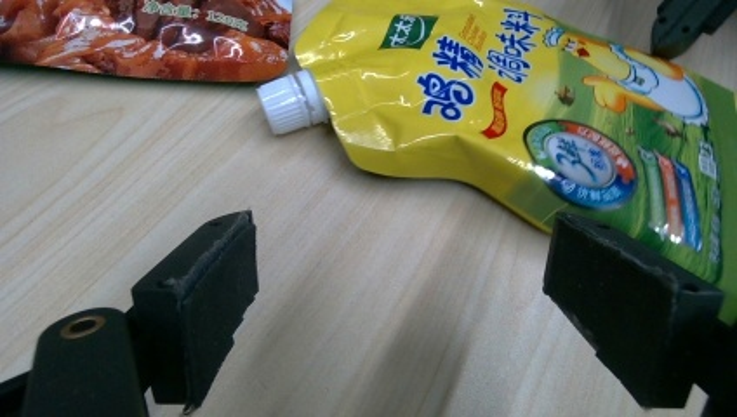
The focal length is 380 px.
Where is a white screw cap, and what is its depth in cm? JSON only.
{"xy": [292, 105], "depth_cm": 14.6}
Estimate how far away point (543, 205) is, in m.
0.141
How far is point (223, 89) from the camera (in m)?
0.161
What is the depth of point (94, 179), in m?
0.134
